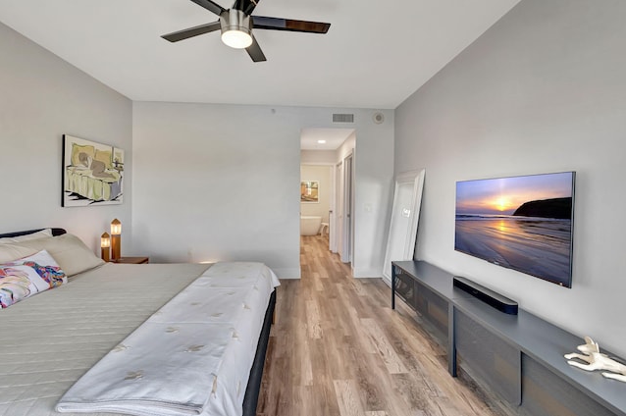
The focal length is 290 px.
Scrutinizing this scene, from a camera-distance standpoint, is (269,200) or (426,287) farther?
(269,200)

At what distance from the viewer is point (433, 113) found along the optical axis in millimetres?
3305

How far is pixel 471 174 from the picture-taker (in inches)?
102

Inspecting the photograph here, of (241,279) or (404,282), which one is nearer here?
(241,279)

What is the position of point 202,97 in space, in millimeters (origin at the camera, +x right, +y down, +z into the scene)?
(-1564, -1563, 4046)

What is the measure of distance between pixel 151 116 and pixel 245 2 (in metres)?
3.15

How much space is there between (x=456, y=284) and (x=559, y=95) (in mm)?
1535

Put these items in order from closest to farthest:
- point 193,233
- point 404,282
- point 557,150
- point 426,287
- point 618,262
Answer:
point 618,262
point 557,150
point 426,287
point 404,282
point 193,233

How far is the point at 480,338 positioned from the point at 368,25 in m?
2.47

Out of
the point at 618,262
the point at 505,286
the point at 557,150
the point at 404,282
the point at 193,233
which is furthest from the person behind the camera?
the point at 193,233

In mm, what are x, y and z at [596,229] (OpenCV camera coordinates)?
(1508, 112, 1523)

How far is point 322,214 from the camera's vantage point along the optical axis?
9.82m

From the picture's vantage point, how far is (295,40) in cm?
255

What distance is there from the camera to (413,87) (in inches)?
143

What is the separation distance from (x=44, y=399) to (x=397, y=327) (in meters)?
2.67

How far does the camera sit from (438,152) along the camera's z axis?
3.20 meters

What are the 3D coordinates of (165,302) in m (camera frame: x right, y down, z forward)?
(-0.94, 0.60, 1.82)

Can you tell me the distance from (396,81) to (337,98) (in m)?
0.89

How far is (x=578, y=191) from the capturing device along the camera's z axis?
63.4 inches

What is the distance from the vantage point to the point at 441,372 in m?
2.15

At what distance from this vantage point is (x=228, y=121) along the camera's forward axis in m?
4.34

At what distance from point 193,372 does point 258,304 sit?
90cm

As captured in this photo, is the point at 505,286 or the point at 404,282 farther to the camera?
the point at 404,282
